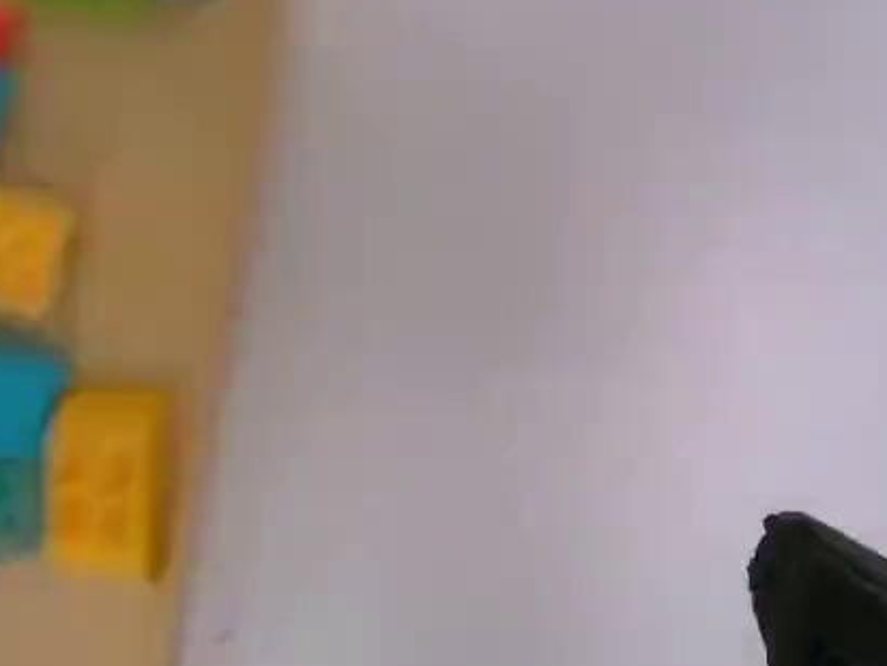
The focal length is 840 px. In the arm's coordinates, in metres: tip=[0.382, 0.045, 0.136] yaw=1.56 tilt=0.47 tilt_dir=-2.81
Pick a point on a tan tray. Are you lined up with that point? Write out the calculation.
Tan tray: pixel (200, 121)
Where the gripper would land: (441, 361)
Error right in the image ~ -0.074 m
Error up in the image ~ 0.075 m
Image right, in the arm's axes = (cos(yaw), sin(yaw)) = (cos(1.56), sin(1.56)) = (0.011, 1.000)
Image up, in the arm's axes = (-sin(yaw), cos(yaw)) = (-1.000, 0.011)
Move = error right * image right + error up * image up = -0.074 * (0.011, 1.000) + 0.075 * (-1.000, 0.011) = (-0.076, -0.073) m
New position = tip + move = (0.382, 0.045) + (-0.076, -0.073) = (0.306, -0.028) m
Length of the move = sqrt((-0.076)**2 + (-0.073)**2) = 0.105 m
Lined up (within 0.02 m)? 0.105 >= 0.02, so no
